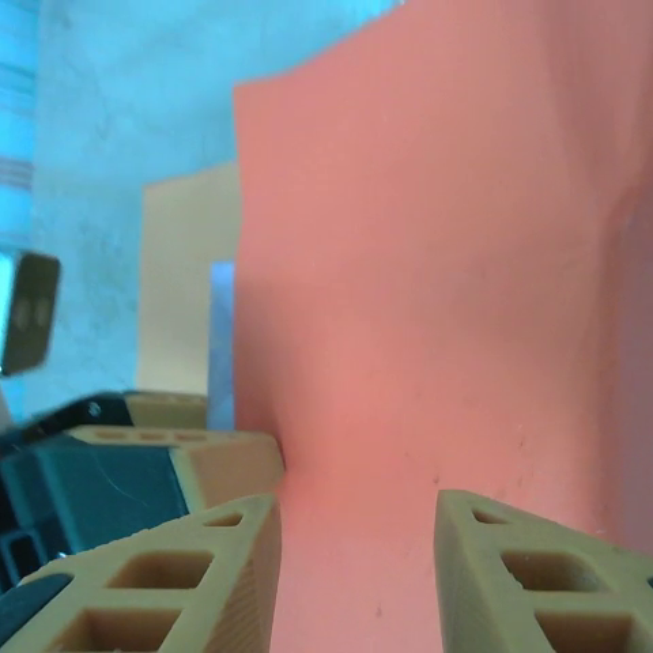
Give me the side offset to the paper located at (465, 182), measured from the fingertips. [centimeters] Answer: 2.6 cm right
The paper located at (465, 182): how far in front of the fingers, along the direction the hand points in centimeters? Answer: 7.0 cm
Which vertical way does the arm shift, in its camera's picture, to aim straight at the paper located at (465, 182)? Answer: Up
